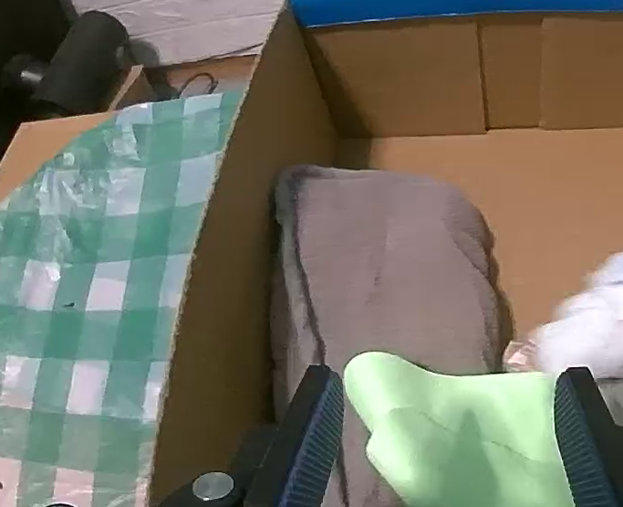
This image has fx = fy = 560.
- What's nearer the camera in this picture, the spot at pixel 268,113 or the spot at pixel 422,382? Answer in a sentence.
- I'd say the spot at pixel 422,382.
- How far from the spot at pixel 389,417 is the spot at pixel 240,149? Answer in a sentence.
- The distance is about 11.9 cm.
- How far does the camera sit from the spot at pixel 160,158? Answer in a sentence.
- The camera is 38.6 cm from the spot at pixel 160,158.
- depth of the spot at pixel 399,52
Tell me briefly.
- Roughly 28.1 cm.
